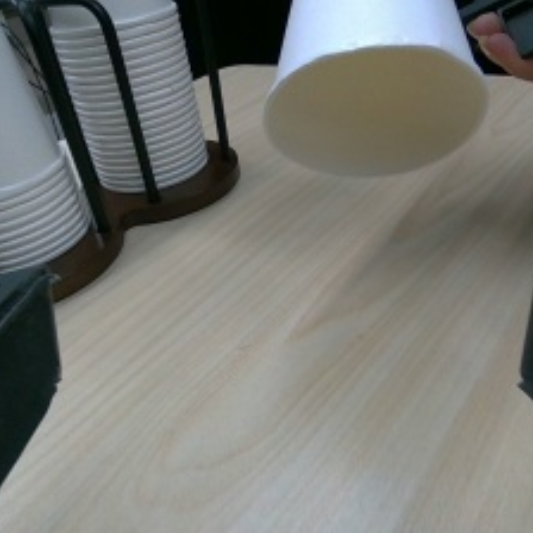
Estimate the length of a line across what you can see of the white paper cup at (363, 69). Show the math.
Physical span ≈ 6.3 cm
Edges: (279, 69), (477, 69)
Apparent span = 477 - 279 = 198 px
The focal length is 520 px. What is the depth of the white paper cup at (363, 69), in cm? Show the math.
Distance = focal length * physical span / apparent span = 520 * 6.3 / 198 = 16.5 cm
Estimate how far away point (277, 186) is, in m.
0.328
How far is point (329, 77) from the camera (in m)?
0.168
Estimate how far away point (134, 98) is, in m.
0.290
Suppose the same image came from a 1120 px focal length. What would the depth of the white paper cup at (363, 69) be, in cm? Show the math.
Distance = focal length * physical span / apparent span = 1120 * 6.3 / 198 = 35.6 cm
